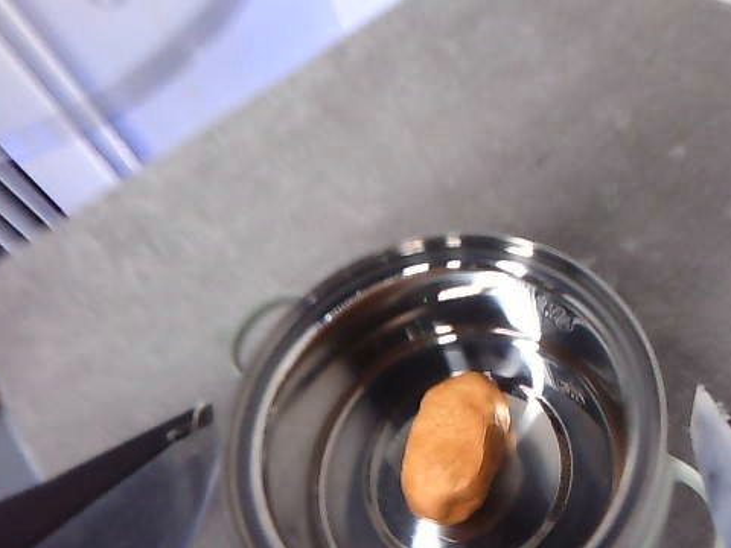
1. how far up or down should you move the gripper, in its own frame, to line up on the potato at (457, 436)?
It's 5.7in down in the gripper's frame.
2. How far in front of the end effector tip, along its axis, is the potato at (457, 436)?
8.5in ahead.
